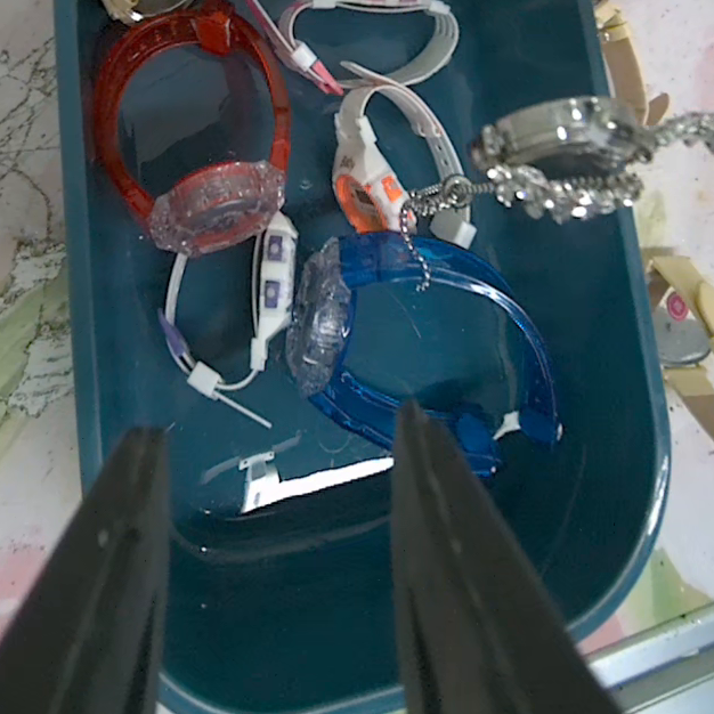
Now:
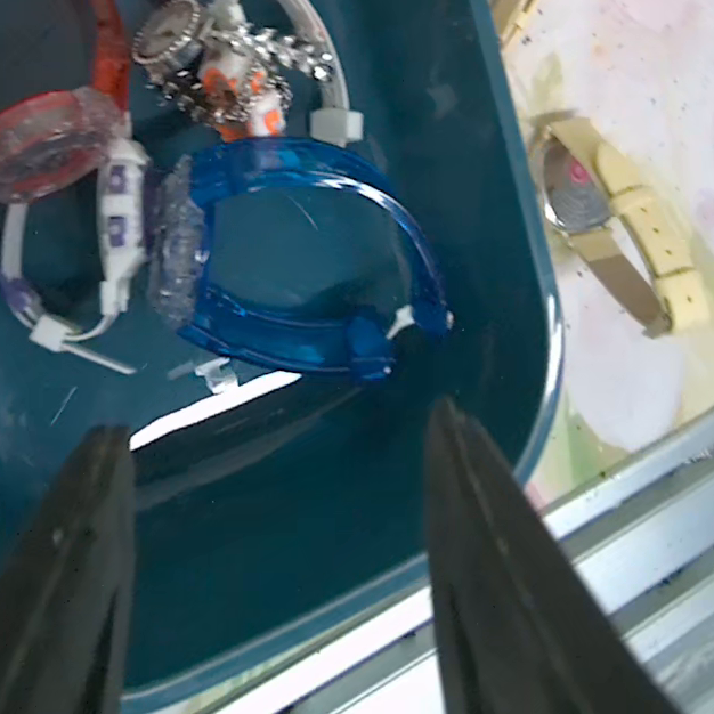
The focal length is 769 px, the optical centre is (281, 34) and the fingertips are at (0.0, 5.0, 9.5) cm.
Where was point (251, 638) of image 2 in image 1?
[360, 692]
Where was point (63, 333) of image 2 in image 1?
[216, 381]
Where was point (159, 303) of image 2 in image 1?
[298, 369]
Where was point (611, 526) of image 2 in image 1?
[688, 674]
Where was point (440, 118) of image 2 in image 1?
[556, 237]
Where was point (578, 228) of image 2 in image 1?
[674, 362]
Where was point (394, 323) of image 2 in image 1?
[500, 426]
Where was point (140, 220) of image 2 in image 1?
[291, 288]
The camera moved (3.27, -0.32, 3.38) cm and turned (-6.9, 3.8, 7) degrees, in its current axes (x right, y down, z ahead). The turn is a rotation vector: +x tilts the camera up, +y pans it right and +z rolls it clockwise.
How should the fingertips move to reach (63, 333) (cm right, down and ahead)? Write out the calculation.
Match in image 1: (216, 381)
Lens distortion: small
With the camera's turn undone = (216, 381) rotated by (6.9, -3.8, -7) degrees = (204, 285)
Shift in x = 204 − 63 = 141 px
Pixels from centre = 204 − 281 = -77 px
Depth = (focal length × move right − pixels from centre × move ahead) ÷ shift = (769 × 3.27 − (-77) × 3.38) ÷ 141 = (2514.63 − (-260.26)) ÷ 141 = 2774.89 ÷ 141 = 19.7 cm
Right of the camera ≈ -5.6 cm
Down from the camera ≈ 7.1 cm
Offset = (right, down, depth) − fingertips = (-5.6, 7.1, 19.7) − (0.0, 5.0, 9.5) = (-5.6, 2.1, 10.2) cm
Is that point where the fingertips would close? no
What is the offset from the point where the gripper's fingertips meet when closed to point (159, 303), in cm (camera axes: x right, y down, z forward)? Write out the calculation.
Match in image 1: (298, 369)
Lens distortion: small
With the camera's turn undone = (298, 369) rotated by (6.9, -3.8, -7) degrees = (281, 263)
Shift in x = 281 − 159 = 122 px
Pixels from centre = 281 − 281 = 0 px
Depth = (focal length × move right − pixels from centre × move ahead) ÷ shift = (769 × 3.27 − 0 × 3.38) ÷ 122 = (2514.63 − 0) ÷ 122 = 2514.63 ÷ 122 = 20.6 cm
Right of the camera ≈ -3.3 cm
Down from the camera ≈ 6.8 cm
Offset = (right, down, depth) − fingertips = (-3.3, 6.8, 20.6) − (0.0, 5.0, 9.5) = (-3.3, 1.8, 11.1) cm
Is that point where the fingertips would close? no
